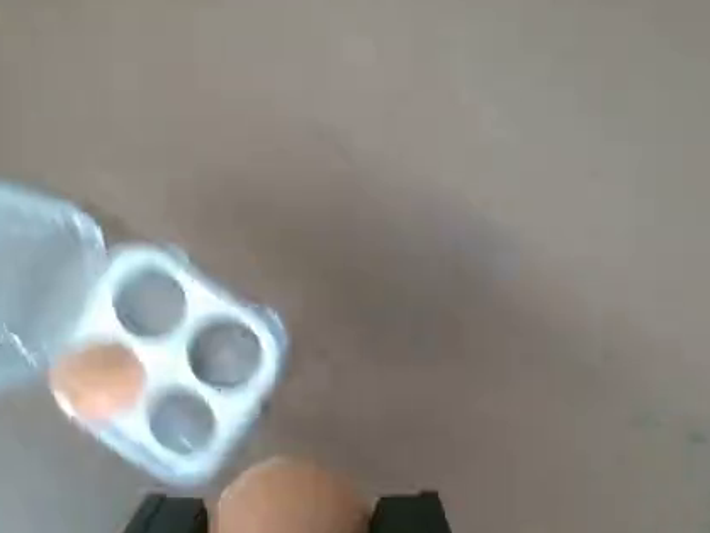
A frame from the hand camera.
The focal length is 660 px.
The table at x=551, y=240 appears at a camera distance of 33.7cm.
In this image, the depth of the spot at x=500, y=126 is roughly 33.3cm.
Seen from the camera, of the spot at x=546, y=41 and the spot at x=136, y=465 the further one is the spot at x=136, y=465.
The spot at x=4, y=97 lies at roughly 35.8cm from the camera.
